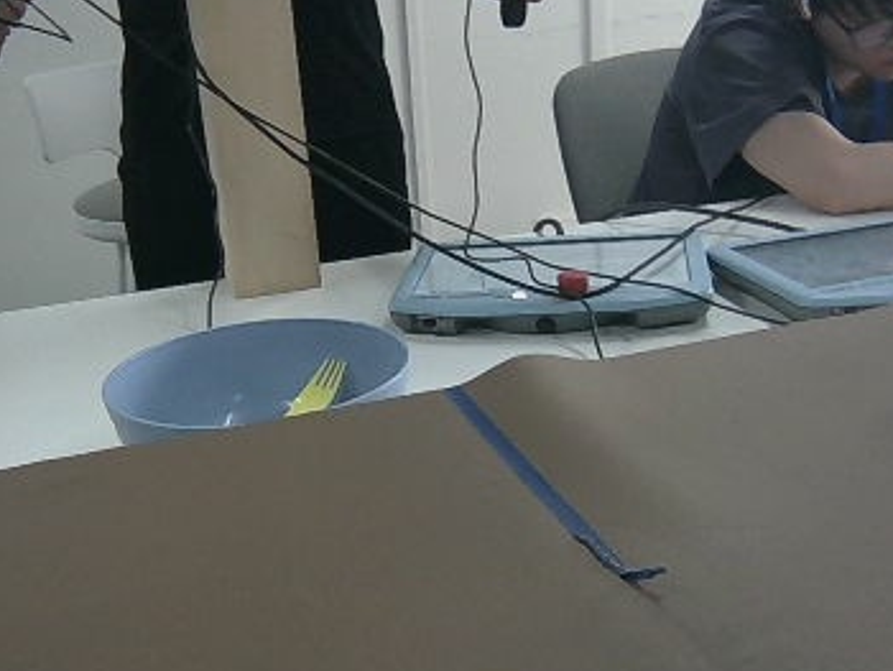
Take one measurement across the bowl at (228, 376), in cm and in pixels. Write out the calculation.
Physical size ≈ 19.5 cm
Edge pixels: (103, 399), (404, 345)
Size in pixels = √((404 - 103)² + (399 - 345)²) = 306 px
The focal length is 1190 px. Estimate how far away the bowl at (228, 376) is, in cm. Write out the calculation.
Distance from the camera = focal length × physical size / size in pixels = 1190 × 19.5 / 306 = 75.8 cm
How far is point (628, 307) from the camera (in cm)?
103.7
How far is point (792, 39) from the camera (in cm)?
142.5
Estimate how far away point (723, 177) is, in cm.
148.7
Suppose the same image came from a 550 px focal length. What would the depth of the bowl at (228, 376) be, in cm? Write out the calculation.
Distance from the camera = focal length × physical size / size in pixels = 550 × 19.5 / 306 = 35.0 cm
